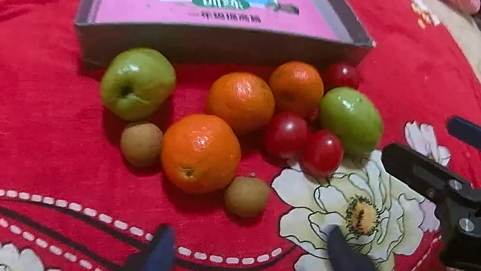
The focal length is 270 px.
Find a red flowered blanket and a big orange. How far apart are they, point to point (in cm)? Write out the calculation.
Red flowered blanket: at (28, 195), depth ≈ 10.5 cm
Big orange: at (199, 153), depth ≈ 12.1 cm
Offset across the image ≈ 10.1 cm
Depth offset = 12.1 - 10.5 = 1.6 cm
Total distance = sqrt(offset across the image^2 + depth offset^2) = sqrt(10.1^2 + 1.6^2) = 10.2 cm
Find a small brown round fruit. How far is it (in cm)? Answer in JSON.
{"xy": [140, 139], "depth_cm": 12.9}
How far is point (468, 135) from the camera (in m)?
0.164
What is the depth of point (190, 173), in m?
0.121
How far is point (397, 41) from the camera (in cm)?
28.2
